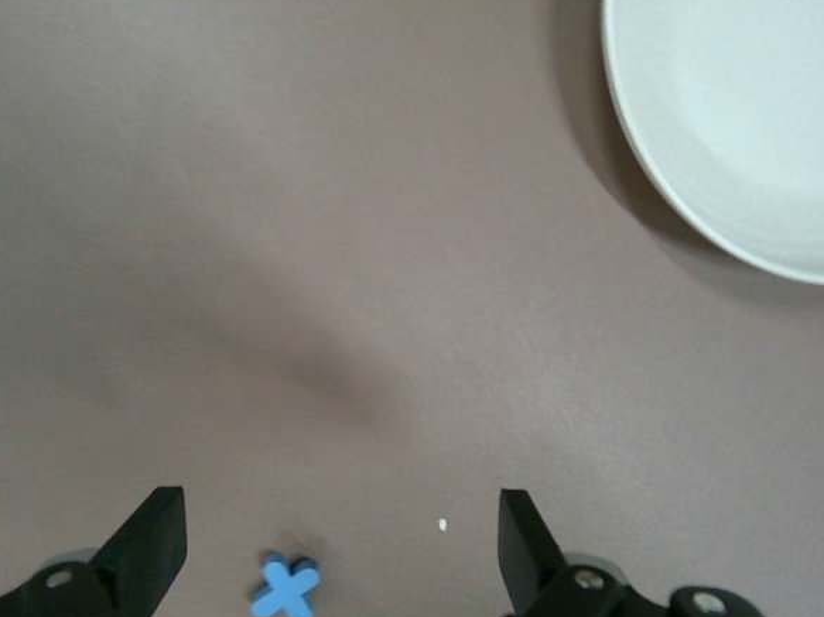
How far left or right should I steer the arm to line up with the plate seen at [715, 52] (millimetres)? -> 146 mm to the right.
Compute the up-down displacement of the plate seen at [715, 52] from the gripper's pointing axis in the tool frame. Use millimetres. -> 161 mm up.
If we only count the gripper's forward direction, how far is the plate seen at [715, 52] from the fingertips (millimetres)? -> 67 mm.
